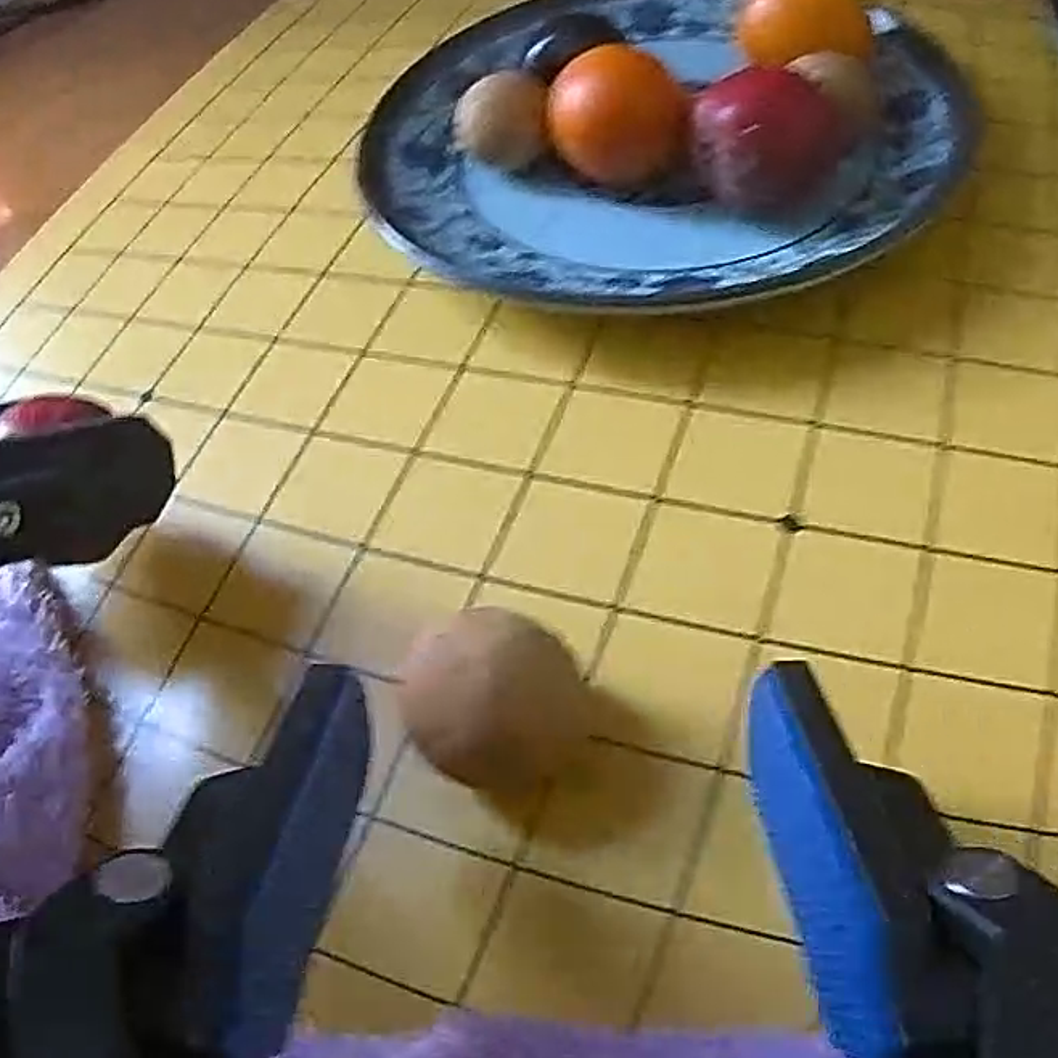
Q1. Would you mind estimating how wide the round tan fruit is, in millimetres? A rough figure will do. Just the number.
A1. 25

